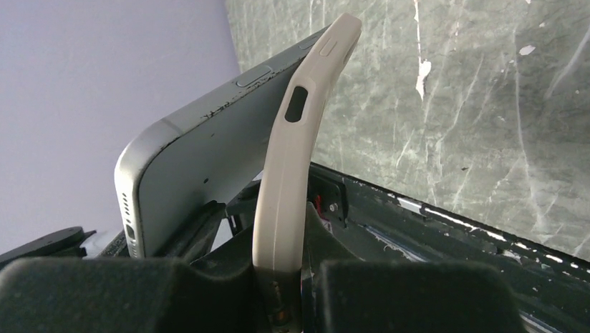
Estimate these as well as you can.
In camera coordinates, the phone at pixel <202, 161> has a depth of 9.9 cm.
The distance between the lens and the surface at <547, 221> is 20.5 cm.
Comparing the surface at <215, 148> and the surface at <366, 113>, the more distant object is the surface at <366, 113>.
